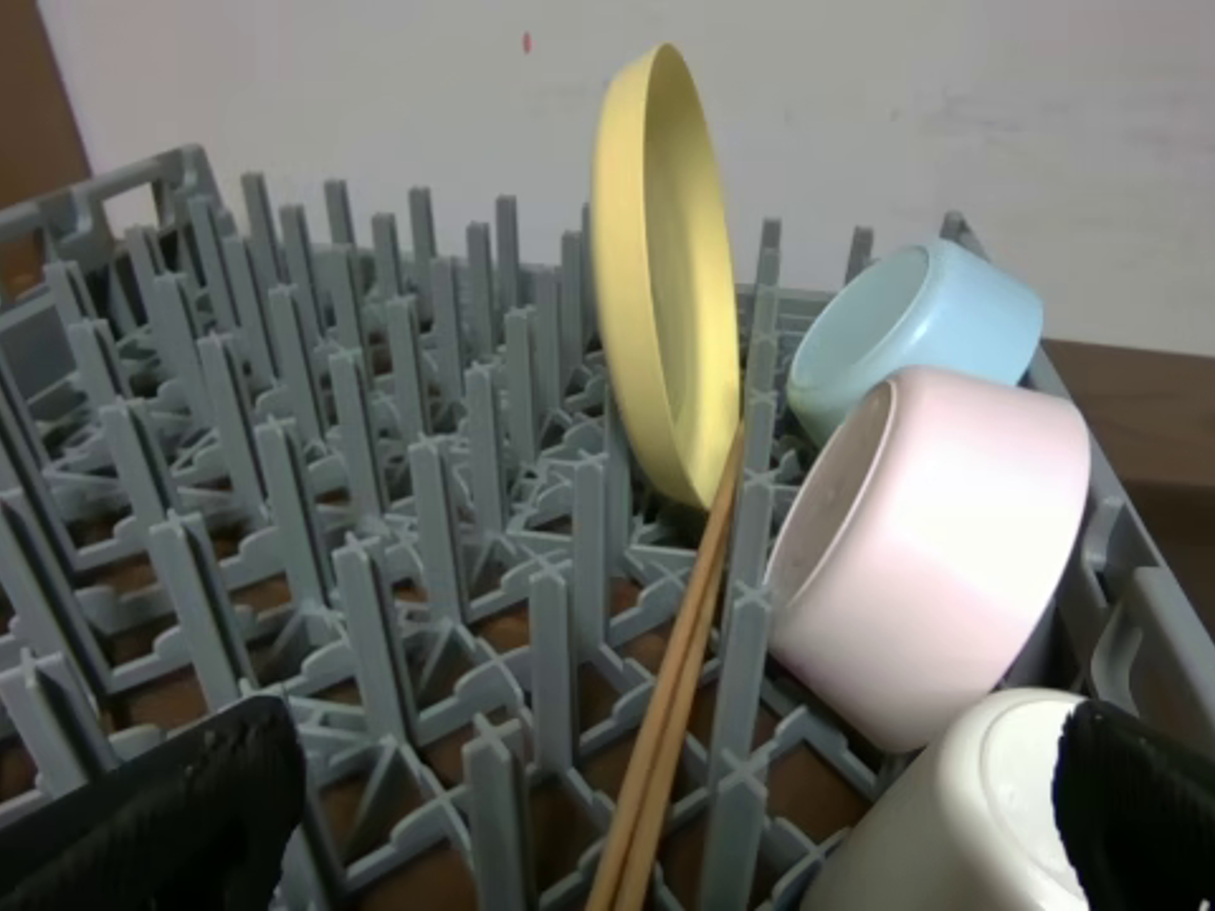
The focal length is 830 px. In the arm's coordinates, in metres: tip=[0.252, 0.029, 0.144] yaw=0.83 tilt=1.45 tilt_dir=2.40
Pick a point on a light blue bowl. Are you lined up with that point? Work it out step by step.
Light blue bowl: at (935, 312)
Going straight down, the gripper lands: below the image
Gap right in the image ~ 0.104 m
Gap up in the image ~ 0.237 m
Image right, in the arm's axes = (cos(yaw), sin(yaw)) = (cos(0.83), sin(0.83)) = (0.675, 0.738)
Image up, in the arm's axes = (-sin(yaw), cos(yaw)) = (-0.738, 0.675)
Move = gap right * image right + gap up * image up = 0.104 * (0.675, 0.738) + 0.237 * (-0.738, 0.675) = (-0.105, 0.237) m
New position = tip + move = (0.252, 0.029) + (-0.105, 0.237) = (0.147, 0.266) m
Distance to move = sqrt((-0.105)**2 + 0.237**2) = 0.259 m
Lined up (within 0.02 m)? 0.259 >= 0.02, so no
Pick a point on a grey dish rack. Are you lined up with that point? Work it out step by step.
Grey dish rack: at (234, 444)
Going straight down, the gripper lands: below the image
Gap right in the image ~ -0.176 m
Gap up in the image ~ 0.228 m
Image right, in the arm's axes = (cos(yaw), sin(yaw)) = (cos(0.83), sin(0.83)) = (0.675, 0.738)
Image up, in the arm's axes = (-sin(yaw), cos(yaw)) = (-0.738, 0.675)
Move = gap right * image right + gap up * image up = -0.176 * (0.675, 0.738) + 0.228 * (-0.738, 0.675) = (-0.287, 0.024) m
New position = tip + move = (0.252, 0.029) + (-0.287, 0.024) = (-0.035, 0.053) m
Distance to move = sqrt((-0.287)**2 + 0.024**2) = 0.288 m
Lined up (within 0.02 m)? 0.288 >= 0.02, so no
